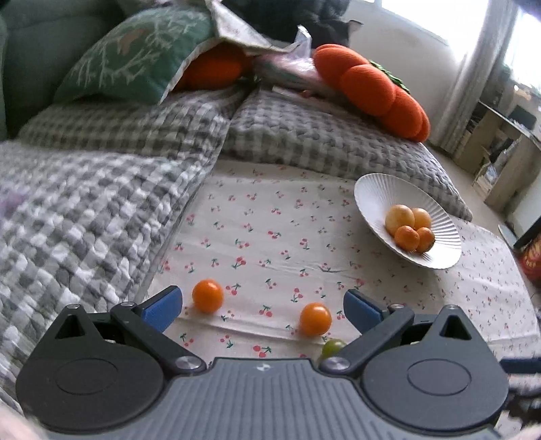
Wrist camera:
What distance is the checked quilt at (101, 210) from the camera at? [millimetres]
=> 233 mm.
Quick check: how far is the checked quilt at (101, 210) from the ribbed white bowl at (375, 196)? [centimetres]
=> 40.1 cm.
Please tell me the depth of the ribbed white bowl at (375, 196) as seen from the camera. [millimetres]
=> 394 mm.
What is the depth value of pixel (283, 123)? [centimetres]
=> 43.0 cm.
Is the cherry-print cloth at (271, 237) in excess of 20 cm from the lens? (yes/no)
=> Yes.
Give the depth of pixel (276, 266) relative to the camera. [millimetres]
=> 300 mm.
